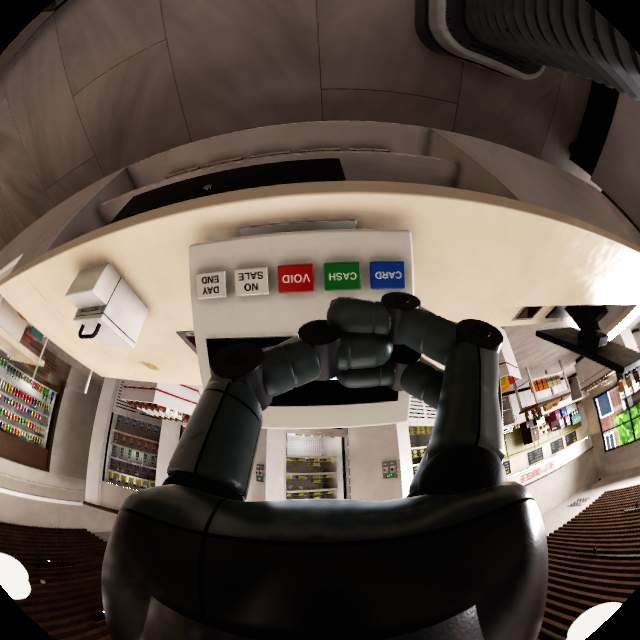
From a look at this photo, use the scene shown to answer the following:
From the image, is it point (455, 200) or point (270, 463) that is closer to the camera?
point (455, 200)

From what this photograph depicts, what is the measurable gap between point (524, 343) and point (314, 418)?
3.682 meters

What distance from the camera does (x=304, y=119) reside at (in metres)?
0.816

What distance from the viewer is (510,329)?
231.1 centimetres

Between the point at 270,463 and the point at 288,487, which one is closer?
the point at 270,463

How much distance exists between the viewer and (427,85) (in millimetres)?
642

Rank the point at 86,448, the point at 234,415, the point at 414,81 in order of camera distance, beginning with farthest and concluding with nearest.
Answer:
the point at 86,448, the point at 414,81, the point at 234,415

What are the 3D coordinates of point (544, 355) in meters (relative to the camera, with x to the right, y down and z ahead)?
(3.979, 0.629, 3.147)

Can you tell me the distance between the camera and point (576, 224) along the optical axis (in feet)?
0.897

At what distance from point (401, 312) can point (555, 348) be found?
16.314 feet

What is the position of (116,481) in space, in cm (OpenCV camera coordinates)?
(-359.0, 284.9, 270.6)

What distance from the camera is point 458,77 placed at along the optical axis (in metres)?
0.576

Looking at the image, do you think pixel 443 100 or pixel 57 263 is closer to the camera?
pixel 57 263

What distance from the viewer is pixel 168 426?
276.6 centimetres

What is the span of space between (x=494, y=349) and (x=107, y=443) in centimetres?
480.8

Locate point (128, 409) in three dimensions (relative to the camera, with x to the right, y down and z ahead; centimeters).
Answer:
(-344.8, 161.2, 338.3)

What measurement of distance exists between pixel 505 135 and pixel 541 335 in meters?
0.993

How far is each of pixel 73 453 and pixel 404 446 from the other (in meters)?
6.245

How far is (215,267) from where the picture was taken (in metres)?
0.302

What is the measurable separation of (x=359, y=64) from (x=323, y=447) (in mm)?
4261

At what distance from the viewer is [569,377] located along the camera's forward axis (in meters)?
5.041

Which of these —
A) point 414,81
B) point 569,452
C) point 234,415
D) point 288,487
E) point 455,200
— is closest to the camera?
point 234,415

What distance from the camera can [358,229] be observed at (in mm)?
295
